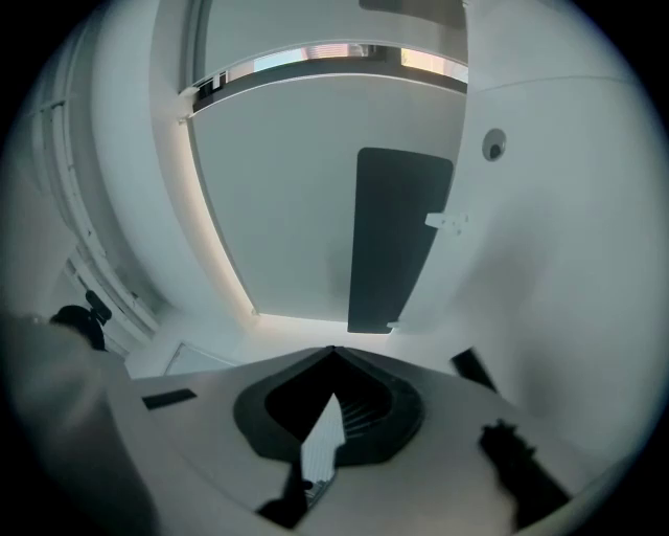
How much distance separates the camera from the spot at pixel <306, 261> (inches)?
~31.1 in
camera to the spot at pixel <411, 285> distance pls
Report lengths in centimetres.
~56.1 cm
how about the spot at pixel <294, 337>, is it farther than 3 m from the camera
Nope
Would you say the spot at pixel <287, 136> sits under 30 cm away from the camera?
Nope
